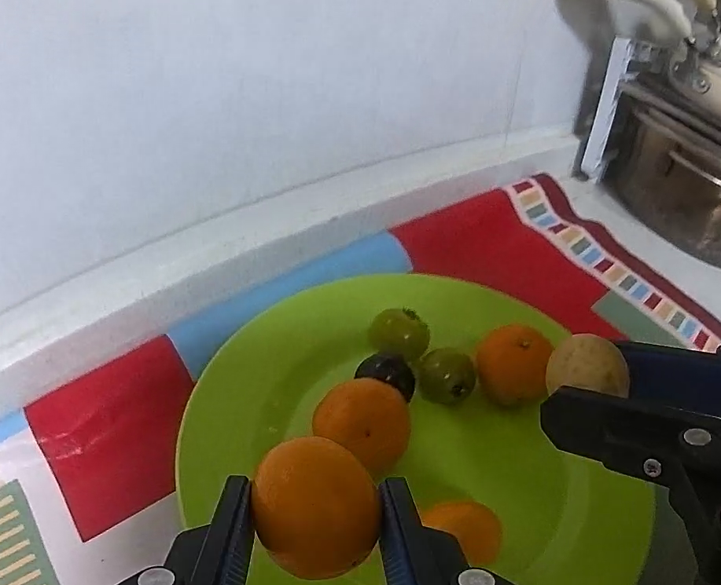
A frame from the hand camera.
What is the Euclidean distance between the spot at (240, 293) and the spot at (606, 217) in centimeters? Round it.
=> 35 cm
What depth does the camera see the spot at (126, 216) at in centimeters? Round it.
=> 21 cm
Of the spot at (606, 217) and the spot at (601, 481), which lies nearer to the camera?
=> the spot at (601, 481)
Which lies at the greater depth: the spot at (529, 45) or the spot at (97, 33)?
=> the spot at (529, 45)
What depth would a depth sensor at the camera report for the spot at (240, 293) in centimeters? Round it.
=> 26 cm
